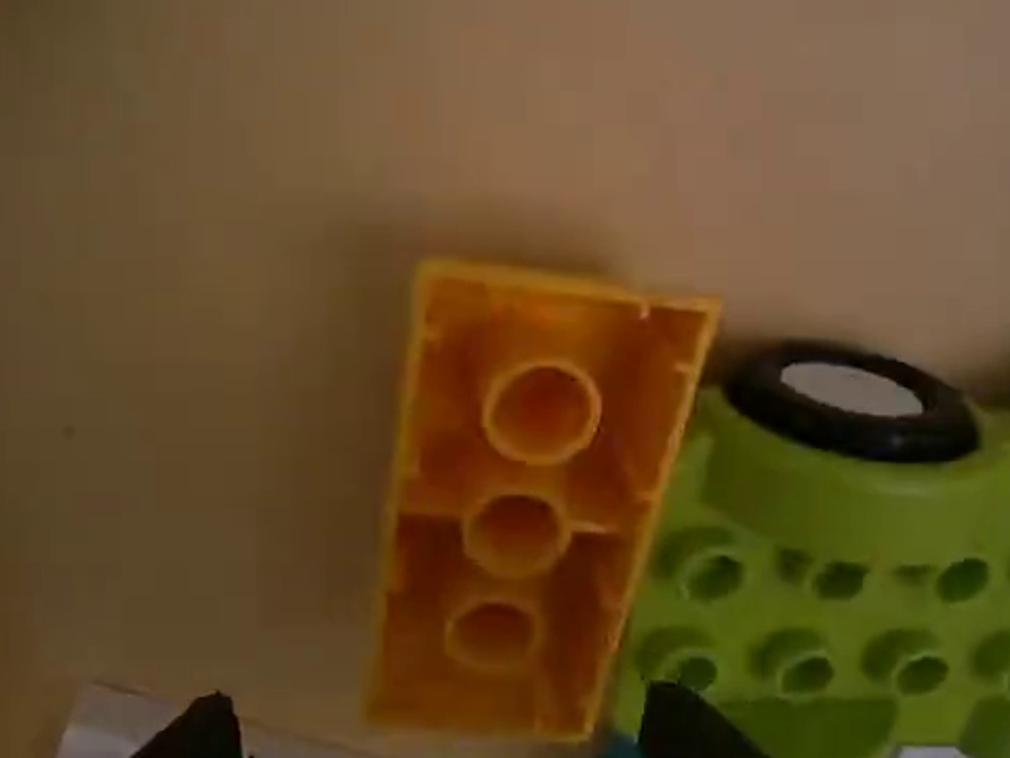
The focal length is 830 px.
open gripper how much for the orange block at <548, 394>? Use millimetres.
about 30 mm
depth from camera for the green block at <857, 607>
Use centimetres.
about 10.5 cm
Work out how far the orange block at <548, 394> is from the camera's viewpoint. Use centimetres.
about 9.5 cm
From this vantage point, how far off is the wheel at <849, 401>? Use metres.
about 0.097 m
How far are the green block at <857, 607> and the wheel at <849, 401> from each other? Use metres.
about 0.028 m
